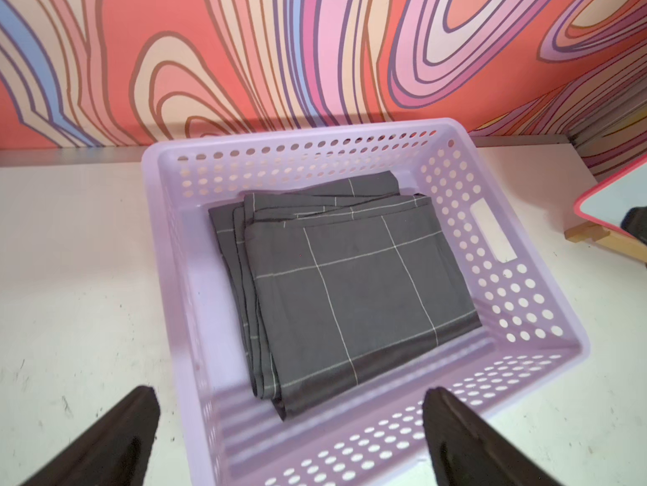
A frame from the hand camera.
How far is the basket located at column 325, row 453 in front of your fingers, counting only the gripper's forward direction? About 0.06 m.
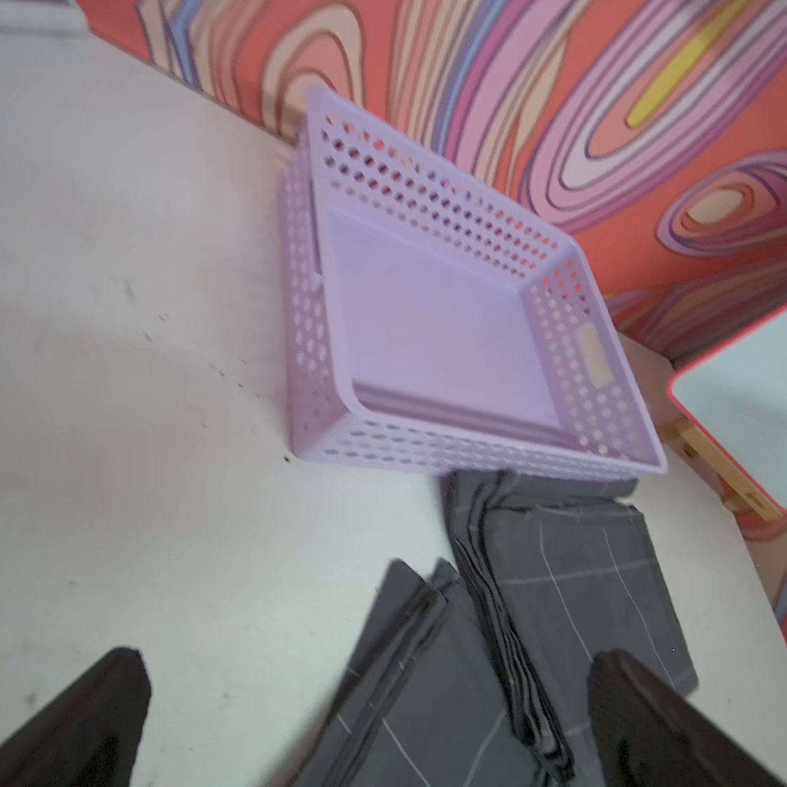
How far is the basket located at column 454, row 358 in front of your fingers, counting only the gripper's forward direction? About 0.34 m.
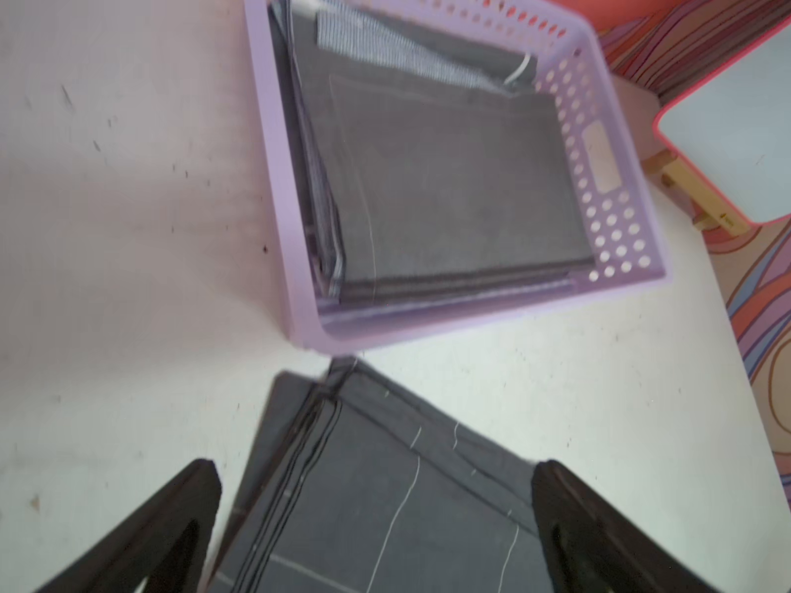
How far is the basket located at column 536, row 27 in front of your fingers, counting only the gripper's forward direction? About 0.33 m.
